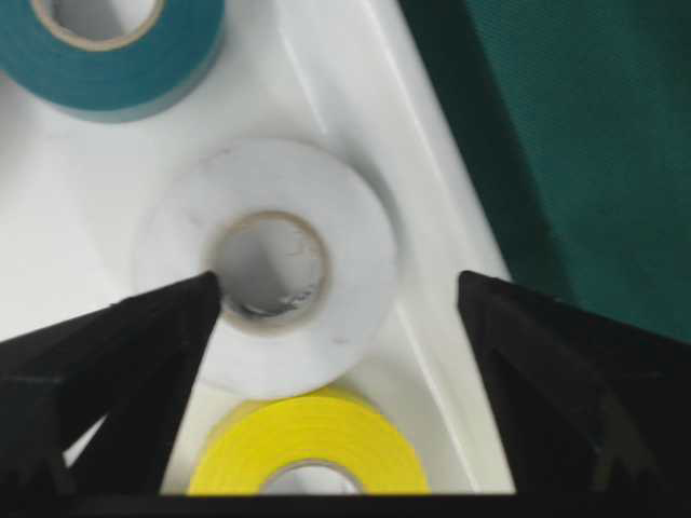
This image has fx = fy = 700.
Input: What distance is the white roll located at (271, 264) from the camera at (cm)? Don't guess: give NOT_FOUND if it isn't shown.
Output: I'd say 21.0 centimeters.
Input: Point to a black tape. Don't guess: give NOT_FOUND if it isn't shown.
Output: NOT_FOUND
